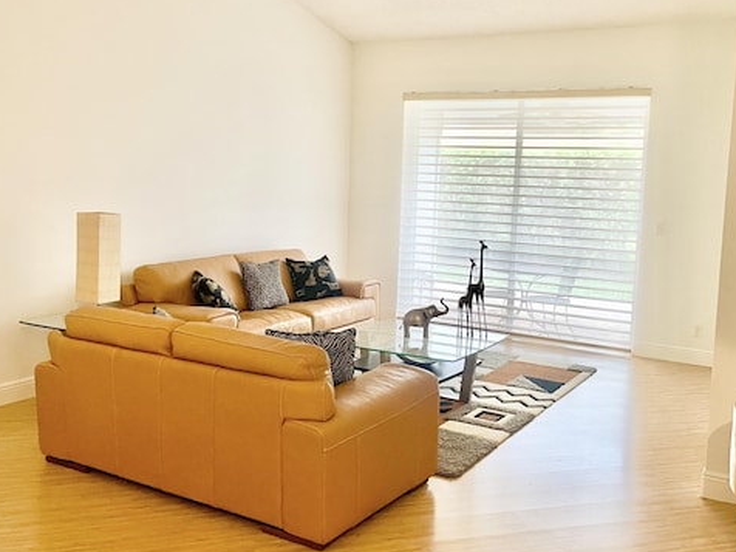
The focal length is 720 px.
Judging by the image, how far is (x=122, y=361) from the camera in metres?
3.30

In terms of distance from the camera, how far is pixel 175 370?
3128 millimetres

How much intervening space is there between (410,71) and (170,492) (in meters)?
5.21

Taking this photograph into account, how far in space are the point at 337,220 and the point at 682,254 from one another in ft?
11.3

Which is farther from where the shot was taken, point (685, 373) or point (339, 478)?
point (685, 373)

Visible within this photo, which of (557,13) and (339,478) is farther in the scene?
(557,13)

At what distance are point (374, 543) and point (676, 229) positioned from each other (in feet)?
14.2

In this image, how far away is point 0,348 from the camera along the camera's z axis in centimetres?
463

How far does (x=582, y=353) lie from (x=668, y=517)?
128 inches

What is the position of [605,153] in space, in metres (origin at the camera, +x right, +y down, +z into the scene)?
(2.12, -1.09, 6.35)

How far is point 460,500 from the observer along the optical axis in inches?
133

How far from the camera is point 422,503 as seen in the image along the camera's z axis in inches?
131

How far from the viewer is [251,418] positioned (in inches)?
115

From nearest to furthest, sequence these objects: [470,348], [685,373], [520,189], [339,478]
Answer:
[339,478] < [470,348] < [685,373] < [520,189]

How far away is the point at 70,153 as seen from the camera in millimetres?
4857

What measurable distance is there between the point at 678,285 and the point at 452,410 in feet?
8.79

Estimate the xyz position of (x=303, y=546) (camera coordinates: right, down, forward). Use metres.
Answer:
(-0.25, 1.07, 2.90)

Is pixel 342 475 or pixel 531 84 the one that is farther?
pixel 531 84

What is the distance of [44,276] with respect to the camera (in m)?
4.81

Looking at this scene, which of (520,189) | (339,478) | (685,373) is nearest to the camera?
(339,478)

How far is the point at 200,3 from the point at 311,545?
4.41 metres

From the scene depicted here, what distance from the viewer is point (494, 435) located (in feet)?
13.8

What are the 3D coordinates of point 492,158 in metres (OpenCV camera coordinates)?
(1.21, -1.14, 6.93)
